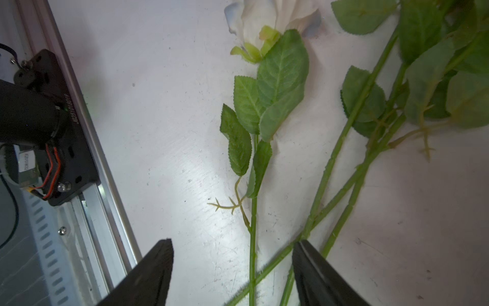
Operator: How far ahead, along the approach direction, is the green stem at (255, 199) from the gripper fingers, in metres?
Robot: ~0.069 m
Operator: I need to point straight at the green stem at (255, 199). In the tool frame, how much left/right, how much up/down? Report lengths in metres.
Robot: 0.018 m right; 0.025 m down
